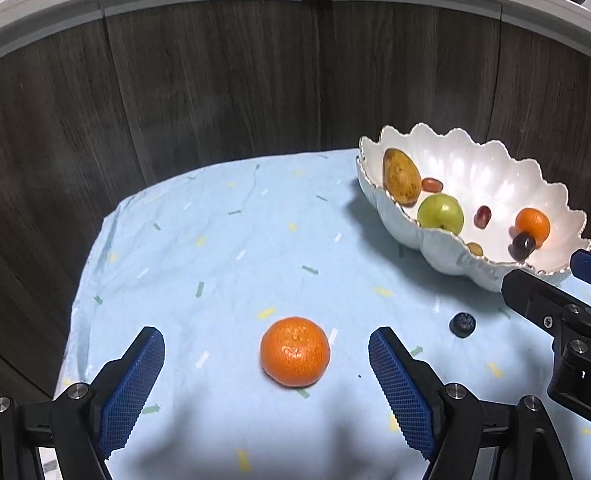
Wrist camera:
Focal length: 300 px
Give an estimate of the distance between the point at (295, 172) and the point at (205, 193). Measure in cm. Answer: 12.4 cm.
Distance of the point at (191, 185) relative to the point at (447, 97) (cm)? Answer: 46.2 cm.
Which one's nearer, the point at (205, 193) or the point at (447, 97)? Answer: The point at (205, 193).
How do the point at (202, 45) and the point at (134, 10) compare, which is closer to the camera? Answer: The point at (134, 10).
depth of the point at (301, 285)
Measure in cm. Answer: 24.9 cm.
the depth at the point at (295, 172) (cm)? Answer: 39.9 cm.
Calculate the distance from the point at (134, 10) to the point at (301, 285). Measure in cm. Answer: 42.2 cm.
